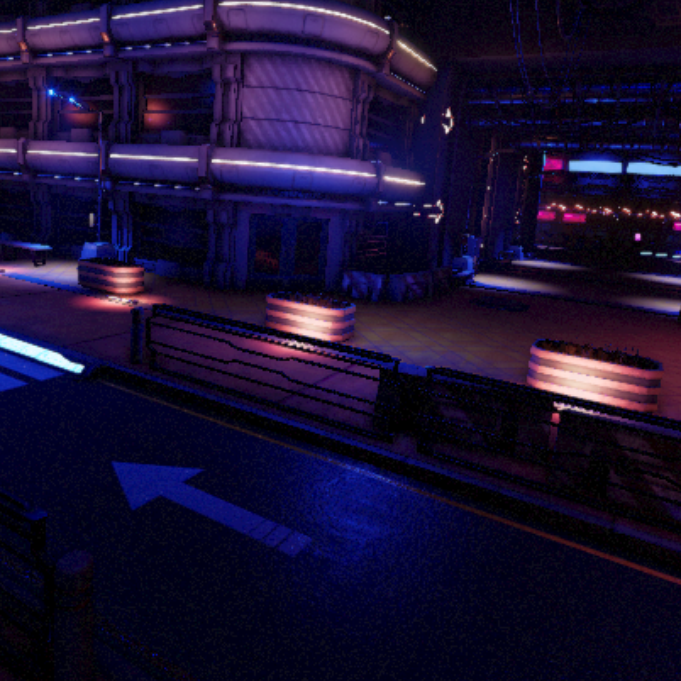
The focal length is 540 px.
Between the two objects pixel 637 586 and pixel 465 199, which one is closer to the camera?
pixel 637 586

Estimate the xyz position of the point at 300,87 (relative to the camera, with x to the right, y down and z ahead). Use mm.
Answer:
(-1300, -8226, 16666)

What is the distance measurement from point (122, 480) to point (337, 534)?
2.74 m

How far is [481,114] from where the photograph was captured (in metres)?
25.4

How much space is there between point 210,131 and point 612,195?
154 ft

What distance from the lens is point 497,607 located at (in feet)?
17.5

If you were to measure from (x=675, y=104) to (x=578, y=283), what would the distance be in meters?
9.19

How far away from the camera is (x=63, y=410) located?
8541 millimetres

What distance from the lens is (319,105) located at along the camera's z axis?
17.1 m

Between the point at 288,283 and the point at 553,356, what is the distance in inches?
422

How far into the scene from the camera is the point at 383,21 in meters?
16.8

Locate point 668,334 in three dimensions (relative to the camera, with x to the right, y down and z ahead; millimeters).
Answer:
(10144, -286, 17064)

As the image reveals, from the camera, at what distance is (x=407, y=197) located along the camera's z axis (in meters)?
21.7

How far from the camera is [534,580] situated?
575cm

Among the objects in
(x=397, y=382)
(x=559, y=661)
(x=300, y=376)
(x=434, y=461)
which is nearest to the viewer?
(x=559, y=661)

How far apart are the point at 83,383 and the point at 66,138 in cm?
1616

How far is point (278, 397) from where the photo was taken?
367 inches

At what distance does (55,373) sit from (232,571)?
643 centimetres

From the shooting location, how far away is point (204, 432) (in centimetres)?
823

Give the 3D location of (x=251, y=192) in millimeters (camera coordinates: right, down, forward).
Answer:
(-2891, -4853, 17027)

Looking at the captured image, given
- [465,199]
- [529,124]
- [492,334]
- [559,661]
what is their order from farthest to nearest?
[465,199]
[529,124]
[492,334]
[559,661]

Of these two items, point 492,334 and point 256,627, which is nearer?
point 256,627

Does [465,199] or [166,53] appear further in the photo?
[465,199]
